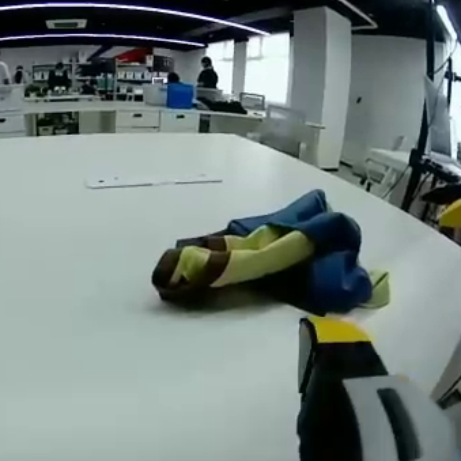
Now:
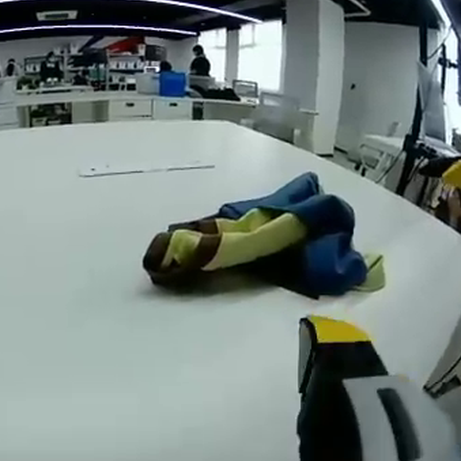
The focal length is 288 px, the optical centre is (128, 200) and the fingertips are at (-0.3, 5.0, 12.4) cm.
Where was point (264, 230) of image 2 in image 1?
[272, 248]
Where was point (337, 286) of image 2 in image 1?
[343, 303]
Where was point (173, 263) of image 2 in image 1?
[182, 279]
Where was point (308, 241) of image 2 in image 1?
[315, 258]
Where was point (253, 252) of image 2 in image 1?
[261, 269]
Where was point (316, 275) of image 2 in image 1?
[322, 292]
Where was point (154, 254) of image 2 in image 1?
[163, 271]
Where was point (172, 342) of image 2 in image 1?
[179, 357]
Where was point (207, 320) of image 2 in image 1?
[214, 336]
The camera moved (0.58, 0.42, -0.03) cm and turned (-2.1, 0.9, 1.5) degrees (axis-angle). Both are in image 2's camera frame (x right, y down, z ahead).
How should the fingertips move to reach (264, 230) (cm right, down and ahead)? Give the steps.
Match in image 1: (272, 248)
Lens distortion: too large to triangulate
Depth by eye ~ 25.9 cm
Right of the camera ~ 13.3 cm
Down from the camera ~ 3.0 cm
Offset = (right, down, depth) - fingertips = (13.3, 3.0, 25.9) - (-0.3, 5.0, 12.4) = (13.6, -2.0, 13.5) cm
Between the fingers? no
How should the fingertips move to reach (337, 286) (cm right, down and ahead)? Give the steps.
Match in image 1: (343, 303)
Lens distortion: too large to triangulate
Depth by eye ~ 23.4 cm
Right of the camera ~ 22.1 cm
Down from the camera ~ 9.1 cm
Offset = (right, down, depth) - fingertips = (22.1, 9.1, 23.4) - (-0.3, 5.0, 12.4) = (22.4, 4.1, 11.0) cm
Between the fingers? no
